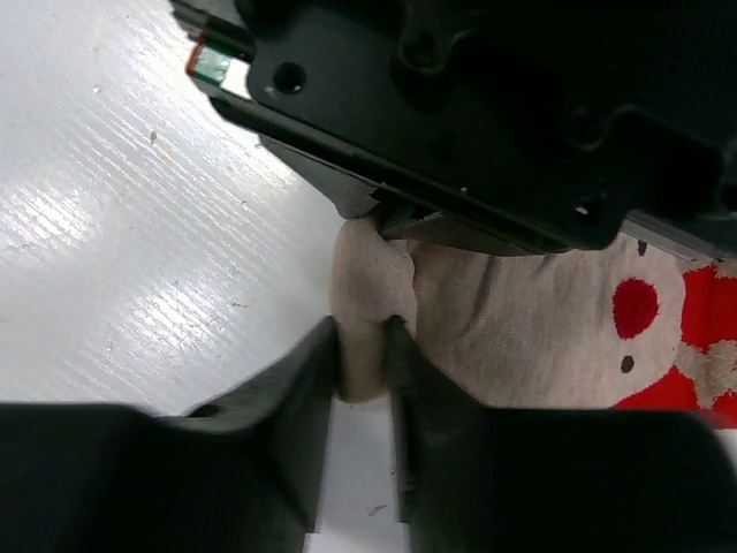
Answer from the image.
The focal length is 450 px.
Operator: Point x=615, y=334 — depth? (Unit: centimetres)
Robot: Approximately 15.3 centimetres.
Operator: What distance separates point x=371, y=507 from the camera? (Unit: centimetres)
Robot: Approximately 15.9 centimetres.
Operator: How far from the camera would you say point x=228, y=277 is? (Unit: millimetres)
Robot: Approximately 151 millimetres.
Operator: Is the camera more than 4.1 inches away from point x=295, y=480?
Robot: No.
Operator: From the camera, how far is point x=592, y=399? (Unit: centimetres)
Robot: Approximately 15.4 centimetres.
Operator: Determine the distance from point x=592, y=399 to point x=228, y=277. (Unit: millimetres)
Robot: Approximately 130 millimetres.
